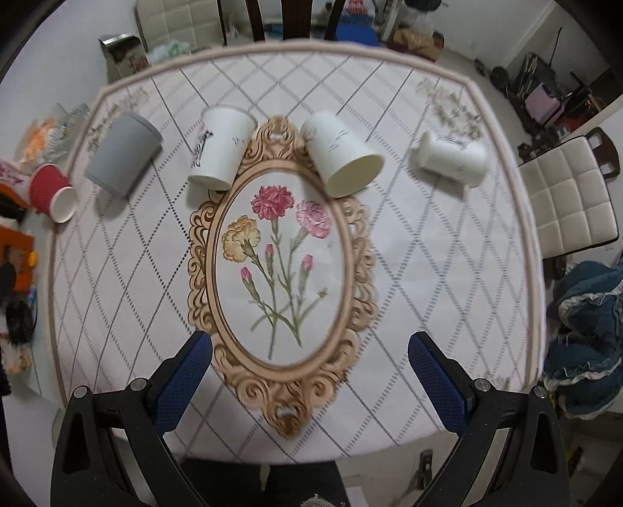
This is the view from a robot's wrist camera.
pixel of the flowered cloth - column 127, row 273
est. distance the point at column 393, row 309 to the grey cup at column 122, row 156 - 38.2 cm
